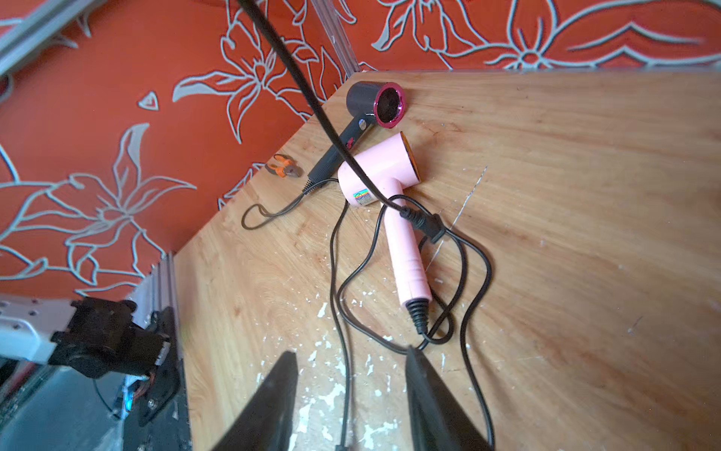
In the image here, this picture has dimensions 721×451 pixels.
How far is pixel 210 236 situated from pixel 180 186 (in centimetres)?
15.6

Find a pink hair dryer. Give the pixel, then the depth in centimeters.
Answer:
[375,168], 35.9 centimeters

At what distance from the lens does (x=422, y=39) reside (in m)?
0.555

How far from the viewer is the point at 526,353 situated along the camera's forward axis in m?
0.220

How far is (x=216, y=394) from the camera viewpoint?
1.155 ft

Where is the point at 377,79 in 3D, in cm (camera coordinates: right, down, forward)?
(6.7, -34.7, 67.0)

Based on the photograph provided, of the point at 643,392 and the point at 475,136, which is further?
the point at 475,136

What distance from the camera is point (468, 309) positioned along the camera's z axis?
257 mm

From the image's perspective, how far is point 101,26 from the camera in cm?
48.6

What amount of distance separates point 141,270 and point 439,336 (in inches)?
30.64

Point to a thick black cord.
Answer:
(312, 102)

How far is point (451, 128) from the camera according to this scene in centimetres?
42.7

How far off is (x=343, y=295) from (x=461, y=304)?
0.149 meters

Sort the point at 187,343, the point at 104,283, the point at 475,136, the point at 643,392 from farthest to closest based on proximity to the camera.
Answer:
the point at 104,283
the point at 187,343
the point at 475,136
the point at 643,392

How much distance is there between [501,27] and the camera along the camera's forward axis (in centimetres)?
43.0

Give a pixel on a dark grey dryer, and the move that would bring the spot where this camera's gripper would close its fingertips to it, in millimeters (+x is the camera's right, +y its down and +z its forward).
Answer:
[371, 102], offset (34, -256, 377)

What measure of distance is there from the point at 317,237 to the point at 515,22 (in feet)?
1.517

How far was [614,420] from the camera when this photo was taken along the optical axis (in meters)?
0.178

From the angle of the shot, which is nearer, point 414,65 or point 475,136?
point 475,136

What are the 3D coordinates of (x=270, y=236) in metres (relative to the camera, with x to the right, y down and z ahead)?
(-0.163, 0.030, 0.502)
